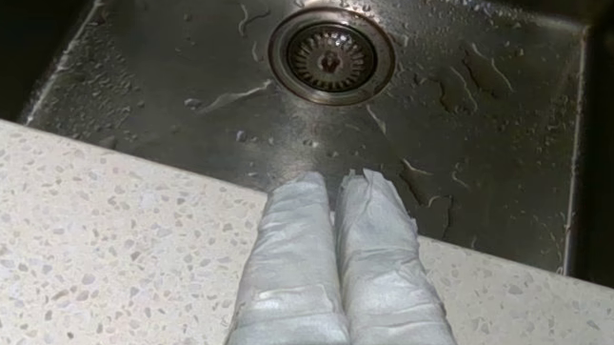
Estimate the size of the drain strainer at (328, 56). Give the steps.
Real size ~ 11.8 cm
Edges: (269, 56), (392, 56)
Size in pixels = 392 - 269 = 123 px
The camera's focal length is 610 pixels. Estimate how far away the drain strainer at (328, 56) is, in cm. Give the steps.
Depth = focal length * real size / size in pixels = 610 * 11.8 / 123 = 58.5 cm
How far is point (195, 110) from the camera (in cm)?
55.5
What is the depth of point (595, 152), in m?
0.52
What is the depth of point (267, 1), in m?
0.61
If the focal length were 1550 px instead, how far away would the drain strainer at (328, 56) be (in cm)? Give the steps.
Depth = focal length * real size / size in pixels = 1550 * 11.8 / 123 = 148.7 cm
